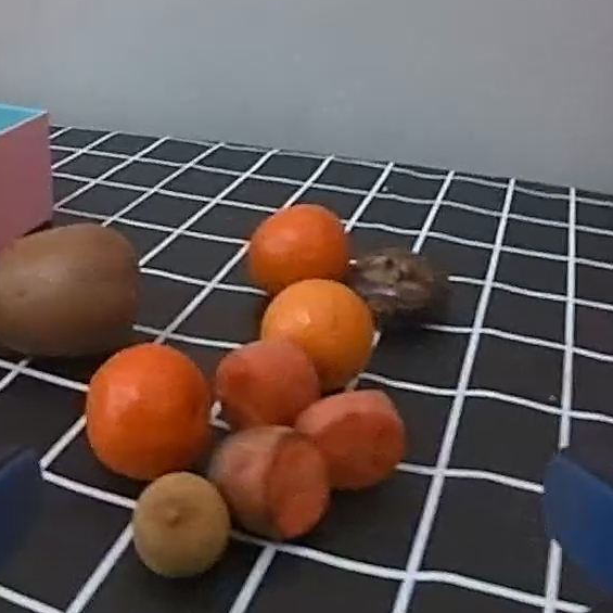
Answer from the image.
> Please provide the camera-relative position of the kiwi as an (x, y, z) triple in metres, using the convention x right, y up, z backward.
(-0.086, -0.010, -0.280)
